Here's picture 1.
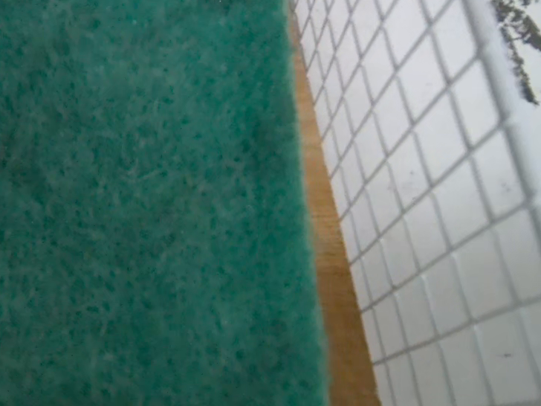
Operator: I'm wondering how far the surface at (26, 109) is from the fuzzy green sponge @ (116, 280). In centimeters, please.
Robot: 3.3 cm
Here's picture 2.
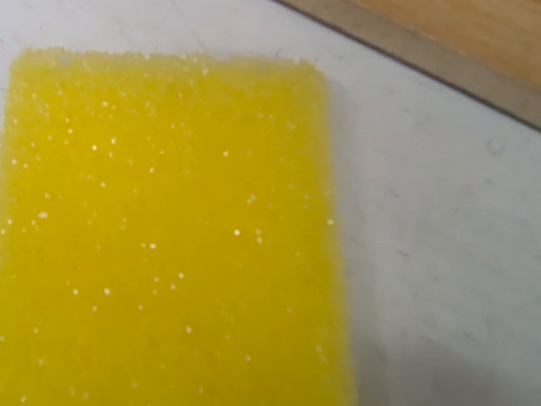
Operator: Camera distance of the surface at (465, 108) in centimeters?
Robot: 14.3 cm
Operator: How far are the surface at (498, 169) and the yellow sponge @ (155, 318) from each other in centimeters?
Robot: 9.3 cm
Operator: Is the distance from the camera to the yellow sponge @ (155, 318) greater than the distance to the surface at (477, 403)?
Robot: No
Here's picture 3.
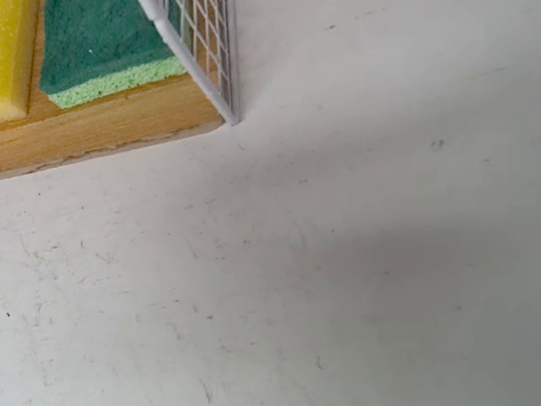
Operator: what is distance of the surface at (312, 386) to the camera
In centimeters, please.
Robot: 19.1 cm
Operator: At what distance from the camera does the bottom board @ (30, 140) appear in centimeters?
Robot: 23.2 cm
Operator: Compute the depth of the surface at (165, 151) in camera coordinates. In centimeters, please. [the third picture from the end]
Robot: 8.6 cm
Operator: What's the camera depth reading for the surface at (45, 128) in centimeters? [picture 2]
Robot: 9.3 cm
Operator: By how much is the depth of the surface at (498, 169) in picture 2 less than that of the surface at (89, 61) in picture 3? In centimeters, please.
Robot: 7.1 cm
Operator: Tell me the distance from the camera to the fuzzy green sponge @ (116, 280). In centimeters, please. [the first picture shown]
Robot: 7.8 cm
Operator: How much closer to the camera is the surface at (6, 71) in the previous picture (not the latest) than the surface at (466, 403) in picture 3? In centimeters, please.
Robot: 6.5 cm
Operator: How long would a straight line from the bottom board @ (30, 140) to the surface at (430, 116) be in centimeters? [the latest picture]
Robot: 17.6 cm
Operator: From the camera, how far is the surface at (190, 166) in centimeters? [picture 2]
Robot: 9.8 cm
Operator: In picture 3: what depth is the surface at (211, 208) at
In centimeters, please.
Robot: 21.8 cm
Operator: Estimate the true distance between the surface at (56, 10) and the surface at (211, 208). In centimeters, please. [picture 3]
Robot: 11.8 cm
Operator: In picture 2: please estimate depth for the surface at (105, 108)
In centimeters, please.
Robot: 9.8 cm
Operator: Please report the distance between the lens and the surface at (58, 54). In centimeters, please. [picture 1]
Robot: 8.5 cm
